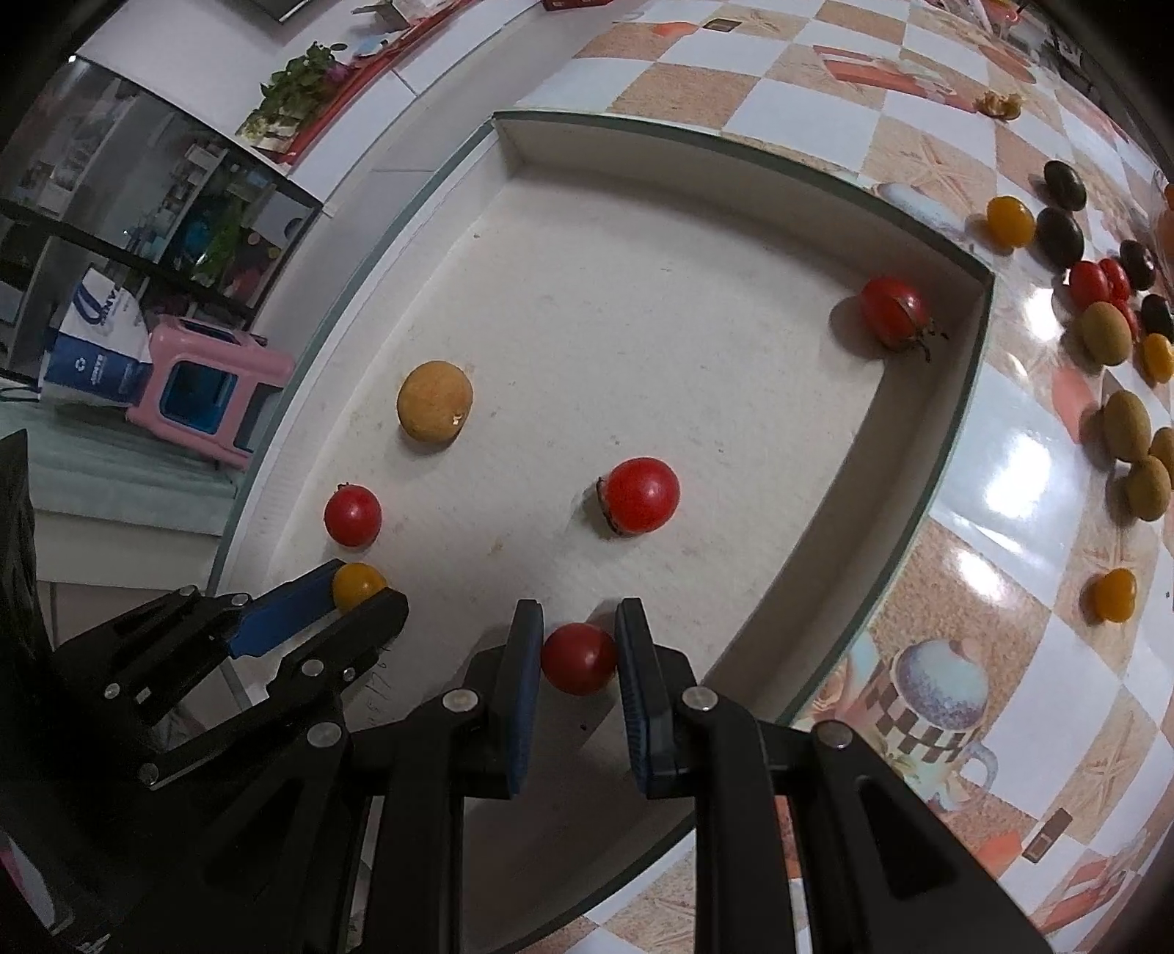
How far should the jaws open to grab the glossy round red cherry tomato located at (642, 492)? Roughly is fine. 22 millimeters
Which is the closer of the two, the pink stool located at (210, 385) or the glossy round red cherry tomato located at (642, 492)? the glossy round red cherry tomato
